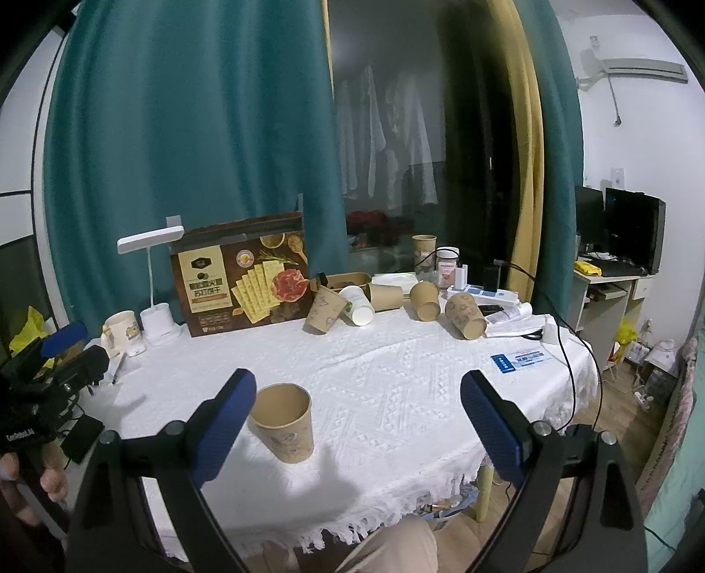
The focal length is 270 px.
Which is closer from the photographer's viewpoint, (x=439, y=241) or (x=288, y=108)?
(x=288, y=108)

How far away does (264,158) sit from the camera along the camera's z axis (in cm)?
62.9

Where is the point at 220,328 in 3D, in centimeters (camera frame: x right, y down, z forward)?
(-33.6, 8.2, 60.7)

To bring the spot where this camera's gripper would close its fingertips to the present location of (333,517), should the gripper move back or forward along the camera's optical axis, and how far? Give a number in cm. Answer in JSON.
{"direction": "forward", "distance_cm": 9.0}

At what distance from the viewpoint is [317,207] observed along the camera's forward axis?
26.64 inches

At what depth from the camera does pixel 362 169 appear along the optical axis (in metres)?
1.112

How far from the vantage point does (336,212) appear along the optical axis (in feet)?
2.272

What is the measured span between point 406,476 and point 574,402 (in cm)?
35.4

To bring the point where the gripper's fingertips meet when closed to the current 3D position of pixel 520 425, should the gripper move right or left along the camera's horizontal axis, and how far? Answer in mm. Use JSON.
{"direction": "right", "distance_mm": 53}

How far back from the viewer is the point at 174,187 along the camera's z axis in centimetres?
54.8

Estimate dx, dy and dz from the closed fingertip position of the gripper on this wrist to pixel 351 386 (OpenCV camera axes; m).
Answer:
(-0.009, 0.111, 0.291)

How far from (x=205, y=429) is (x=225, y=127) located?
73.2cm

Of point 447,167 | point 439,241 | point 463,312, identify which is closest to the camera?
point 463,312

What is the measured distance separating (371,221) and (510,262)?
0.642 m

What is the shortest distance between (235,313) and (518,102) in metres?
1.225

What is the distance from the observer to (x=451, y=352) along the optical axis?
0.480m

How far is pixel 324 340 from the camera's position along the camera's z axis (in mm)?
561

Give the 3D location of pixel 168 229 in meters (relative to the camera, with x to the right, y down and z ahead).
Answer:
(-0.384, -0.134, 0.447)

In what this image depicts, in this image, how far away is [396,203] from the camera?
4.218 feet

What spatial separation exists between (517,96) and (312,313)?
1.097 metres

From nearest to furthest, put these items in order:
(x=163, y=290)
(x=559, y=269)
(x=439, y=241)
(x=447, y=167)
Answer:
1. (x=163, y=290)
2. (x=559, y=269)
3. (x=447, y=167)
4. (x=439, y=241)

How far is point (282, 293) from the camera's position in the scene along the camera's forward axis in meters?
0.633

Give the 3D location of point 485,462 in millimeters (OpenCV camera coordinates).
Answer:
(195, 252, 315)

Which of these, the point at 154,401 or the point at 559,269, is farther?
the point at 559,269

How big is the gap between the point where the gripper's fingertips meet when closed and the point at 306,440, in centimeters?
20.7

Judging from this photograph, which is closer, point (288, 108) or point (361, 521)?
point (361, 521)

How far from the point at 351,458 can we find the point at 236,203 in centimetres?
64.3
